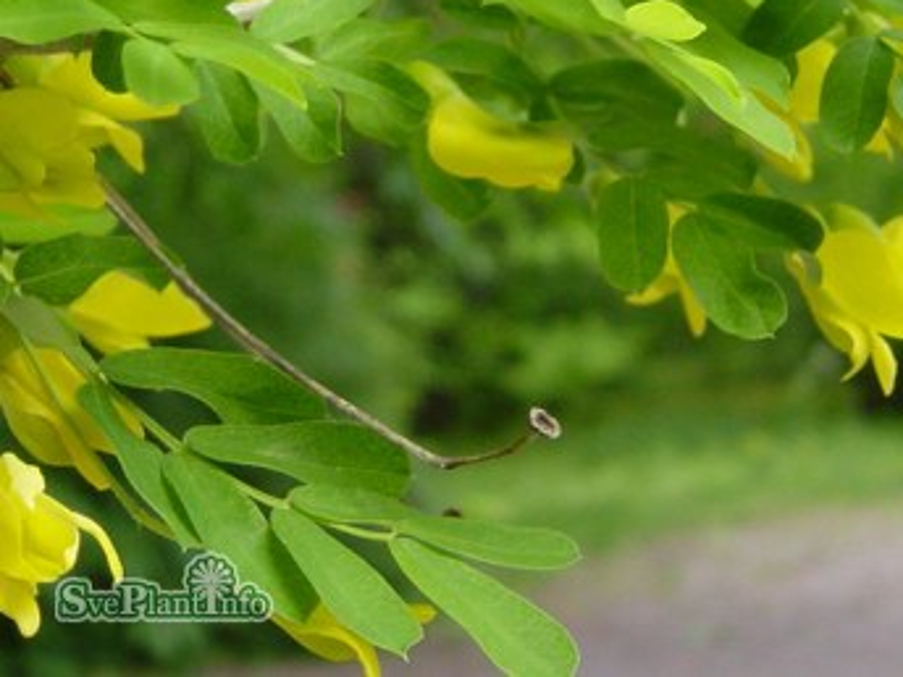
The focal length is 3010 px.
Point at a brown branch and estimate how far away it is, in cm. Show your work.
Position in the image: (300, 376)
Endpoints: (106, 198), (489, 460)
Apparent size = √((489 - 106)² + (460 - 198)²) = 464 px
Actual size ≈ 5.3 cm
Distance = focal length · actual size / apparent size = 3010 · 5.3 / 464 = 34.4 cm
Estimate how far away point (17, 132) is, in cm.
32.5
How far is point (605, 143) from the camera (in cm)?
36.9
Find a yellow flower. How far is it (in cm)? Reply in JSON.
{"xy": [899, 287], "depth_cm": 35.2}
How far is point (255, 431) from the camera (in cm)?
32.9
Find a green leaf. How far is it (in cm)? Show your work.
Position in the image: (308, 452)
Endpoints: (187, 434), (408, 465)
Apparent size = √((408 - 187)² + (465 - 434)²) = 223 px
Actual size ≈ 2.4 cm
Distance = focal length · actual size / apparent size = 3010 · 2.4 / 223 = 32.4 cm
